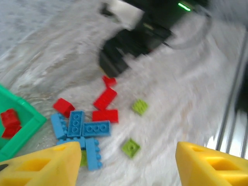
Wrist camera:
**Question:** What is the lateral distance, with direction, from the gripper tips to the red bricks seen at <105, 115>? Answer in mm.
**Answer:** Around 54 millimeters to the left.

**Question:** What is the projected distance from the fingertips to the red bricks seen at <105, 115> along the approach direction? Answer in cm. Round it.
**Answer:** Looks like 24 centimeters.

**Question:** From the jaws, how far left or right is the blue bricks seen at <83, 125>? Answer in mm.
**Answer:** From here, 104 millimeters to the left.

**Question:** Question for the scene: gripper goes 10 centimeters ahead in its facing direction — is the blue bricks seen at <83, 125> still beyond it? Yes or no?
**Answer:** Yes

